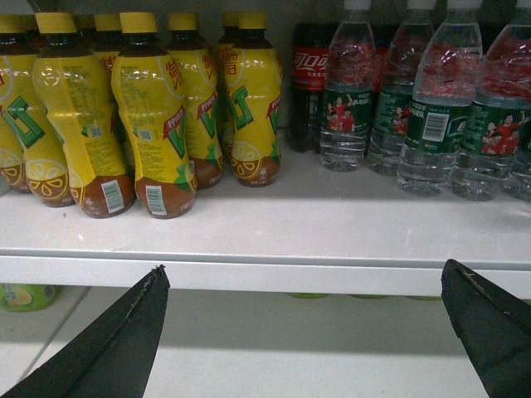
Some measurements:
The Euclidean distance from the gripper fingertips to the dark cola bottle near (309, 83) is 0.432m.
